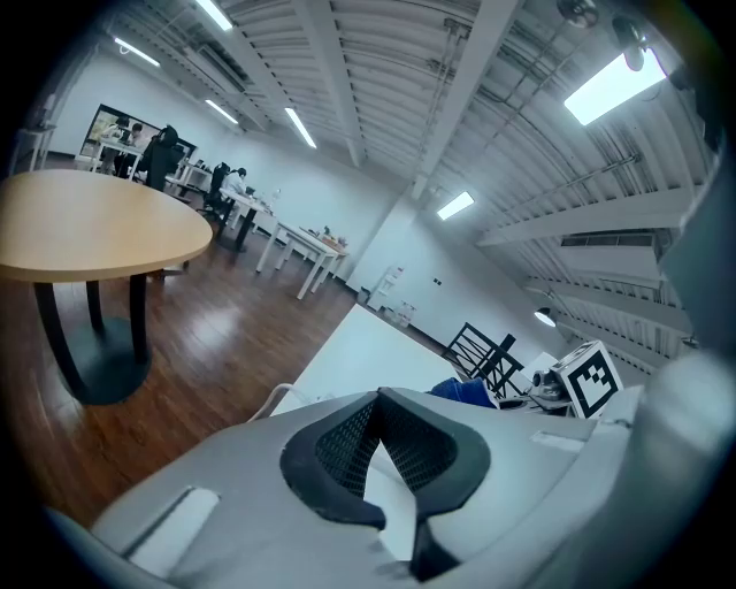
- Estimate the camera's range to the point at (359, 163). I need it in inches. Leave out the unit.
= 133.4
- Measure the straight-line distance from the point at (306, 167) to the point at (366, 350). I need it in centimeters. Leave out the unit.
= 478.2
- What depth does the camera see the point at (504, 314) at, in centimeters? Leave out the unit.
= 399.5
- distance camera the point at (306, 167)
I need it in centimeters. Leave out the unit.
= 354.6
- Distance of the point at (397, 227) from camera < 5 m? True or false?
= True.
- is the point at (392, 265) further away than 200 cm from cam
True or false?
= True.
